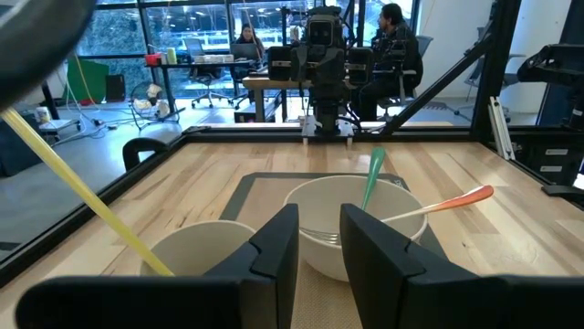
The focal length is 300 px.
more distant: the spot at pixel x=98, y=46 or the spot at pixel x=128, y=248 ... The spot at pixel x=98, y=46.
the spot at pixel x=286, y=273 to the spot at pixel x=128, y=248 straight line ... 0.4 meters.
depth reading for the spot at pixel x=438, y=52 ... 3.7 meters.
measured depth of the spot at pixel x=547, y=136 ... 0.7 meters.
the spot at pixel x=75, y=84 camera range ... 4.5 meters.
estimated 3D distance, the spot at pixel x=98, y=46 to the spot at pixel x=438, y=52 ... 4.8 meters.
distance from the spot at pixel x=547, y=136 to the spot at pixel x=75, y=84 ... 5.7 meters.
